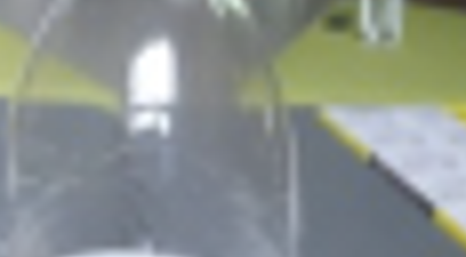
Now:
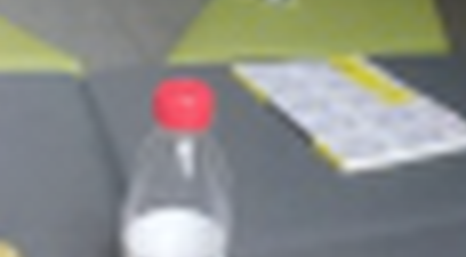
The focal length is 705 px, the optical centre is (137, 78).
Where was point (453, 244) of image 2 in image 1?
out of view
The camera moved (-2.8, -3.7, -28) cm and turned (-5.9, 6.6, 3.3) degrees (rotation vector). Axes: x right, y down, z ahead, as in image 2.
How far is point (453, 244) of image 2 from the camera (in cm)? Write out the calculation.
Same point in image 1: out of view, so can't triangulate
Depth ≈ 64.6 cm
